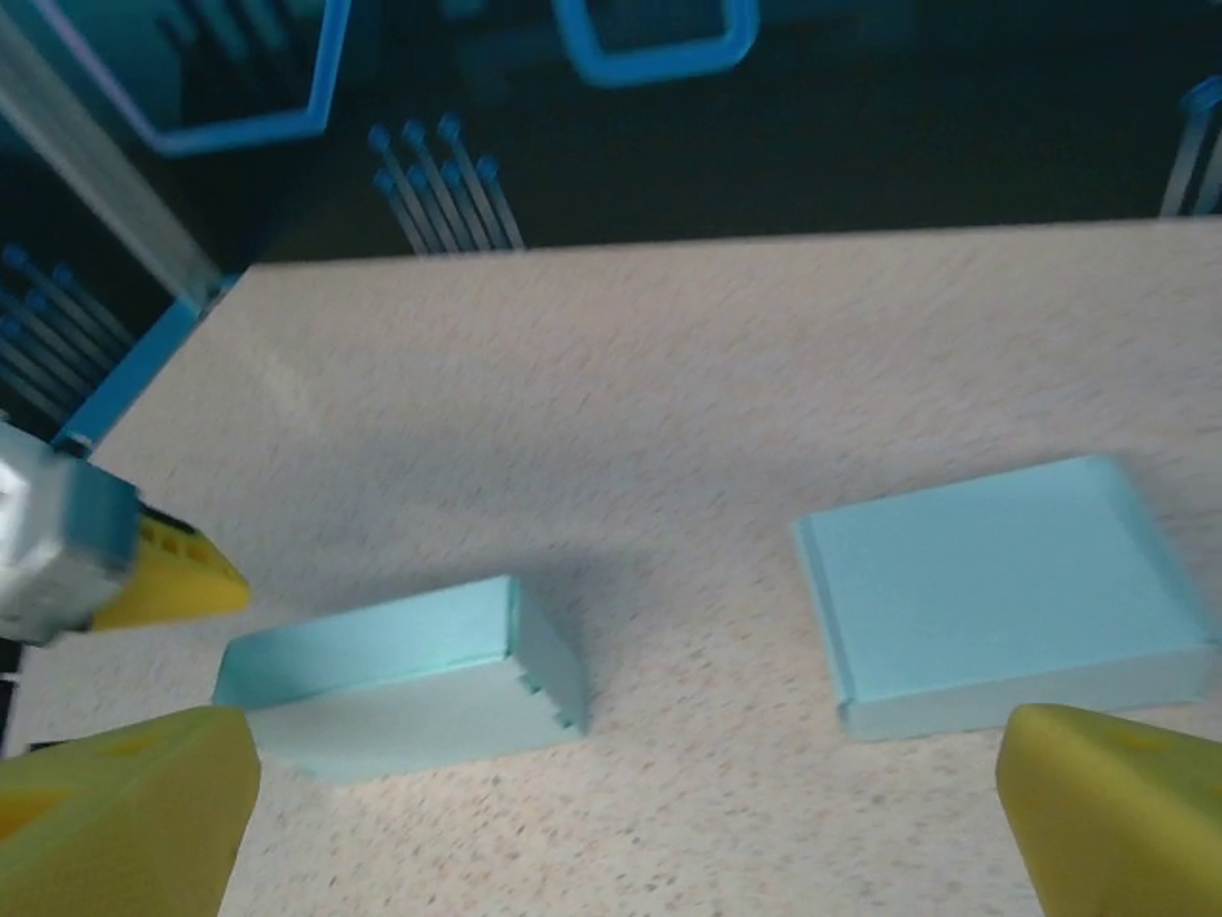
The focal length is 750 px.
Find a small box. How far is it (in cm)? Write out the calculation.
Pixel: (982, 597)
Endpoints: (825, 642), (1182, 568)
Size in the image = √((1182 - 825)² + (642 - 568)²) = 365 px
True size ≈ 15.4 cm
Distance = focal length · true size / size in the image = 750 · 15.4 / 365 = 31.6 cm
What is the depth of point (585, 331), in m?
0.597
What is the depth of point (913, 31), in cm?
45.7
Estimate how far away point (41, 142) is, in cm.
71.5
